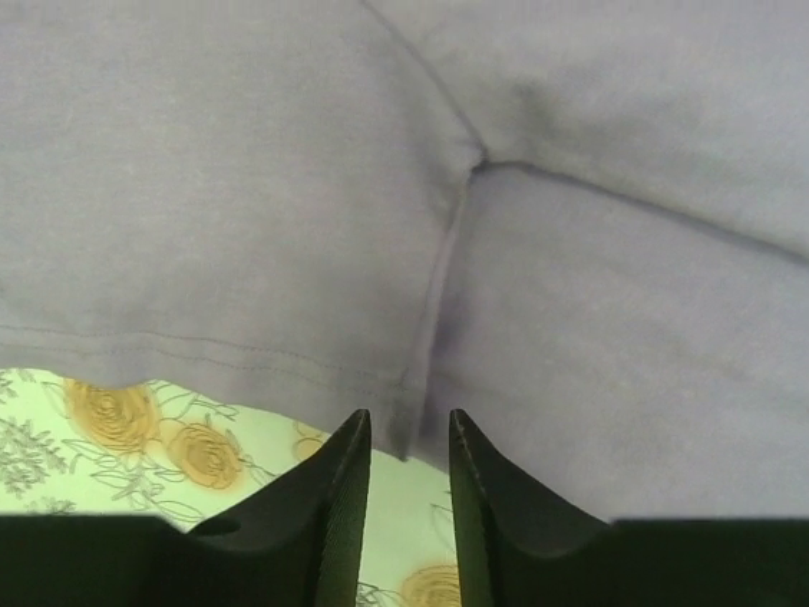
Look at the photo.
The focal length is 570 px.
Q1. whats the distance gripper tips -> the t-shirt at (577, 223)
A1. About 0.068 meters.

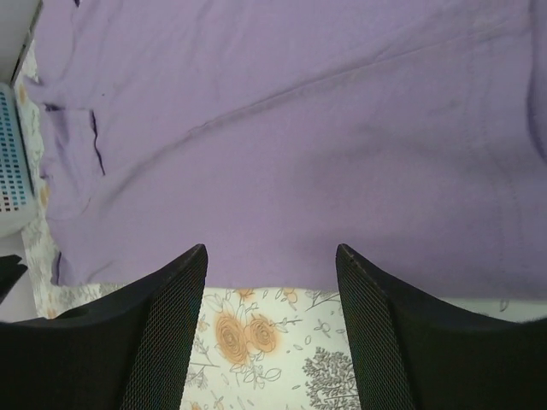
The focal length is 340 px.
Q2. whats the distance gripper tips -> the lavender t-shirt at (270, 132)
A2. About 0.103 meters.

